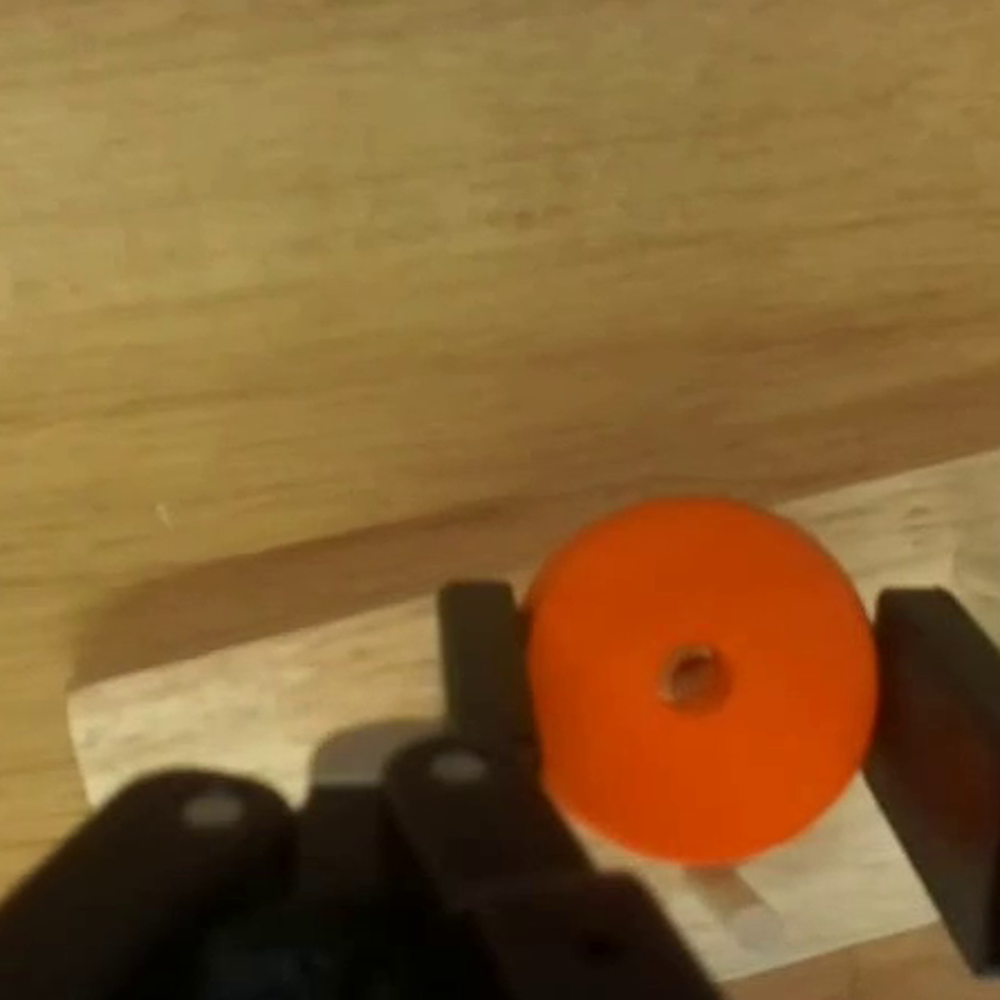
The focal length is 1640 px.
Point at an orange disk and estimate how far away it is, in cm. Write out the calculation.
Location: (705, 658)
Endpoints: (701, 498), (701, 864)
Apparent size = 864 − 498 = 366 px
True size ≈ 3.5 cm
Depth = focal length × true size / apparent size = 1640 × 3.5 / 366 = 15.7 cm
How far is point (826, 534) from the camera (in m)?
0.19
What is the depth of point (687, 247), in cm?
19.9
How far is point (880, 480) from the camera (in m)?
0.20
